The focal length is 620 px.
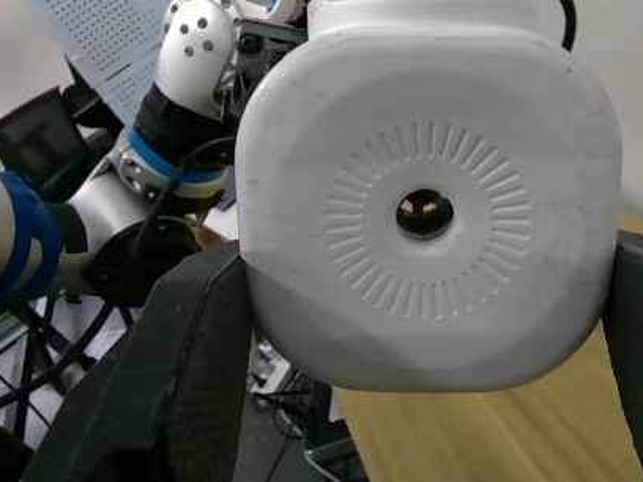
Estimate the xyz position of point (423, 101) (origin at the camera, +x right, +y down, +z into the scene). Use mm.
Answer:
(14, -19, 81)

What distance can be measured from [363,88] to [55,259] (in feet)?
0.962

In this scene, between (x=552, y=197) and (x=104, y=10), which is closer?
(x=552, y=197)

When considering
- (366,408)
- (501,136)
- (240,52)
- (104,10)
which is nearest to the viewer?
(501,136)

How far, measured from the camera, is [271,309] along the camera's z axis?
0.095 m

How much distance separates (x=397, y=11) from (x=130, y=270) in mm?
298

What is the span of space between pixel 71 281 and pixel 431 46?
1.039 feet

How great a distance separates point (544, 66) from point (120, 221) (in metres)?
0.307

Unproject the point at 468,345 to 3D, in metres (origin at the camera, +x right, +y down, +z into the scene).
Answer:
(0.022, 0.015, 0.091)

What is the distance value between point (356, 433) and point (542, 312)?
1.322 ft

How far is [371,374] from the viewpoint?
0.096 m

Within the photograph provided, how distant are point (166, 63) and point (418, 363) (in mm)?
266

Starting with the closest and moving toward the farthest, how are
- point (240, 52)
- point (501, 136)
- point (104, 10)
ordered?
point (501, 136) → point (240, 52) → point (104, 10)

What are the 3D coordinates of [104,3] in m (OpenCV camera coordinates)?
(-0.443, -0.486, 1.252)

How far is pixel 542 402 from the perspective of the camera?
0.398 metres

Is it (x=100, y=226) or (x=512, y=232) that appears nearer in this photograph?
(x=512, y=232)

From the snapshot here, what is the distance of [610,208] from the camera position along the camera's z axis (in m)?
0.086

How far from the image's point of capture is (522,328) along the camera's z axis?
8.9 cm

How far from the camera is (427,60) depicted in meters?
0.079

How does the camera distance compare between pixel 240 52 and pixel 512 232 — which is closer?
pixel 512 232

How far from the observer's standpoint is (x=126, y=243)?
35.1 cm

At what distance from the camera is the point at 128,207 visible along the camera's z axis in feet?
1.154

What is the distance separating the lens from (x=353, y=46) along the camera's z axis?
8.0 centimetres
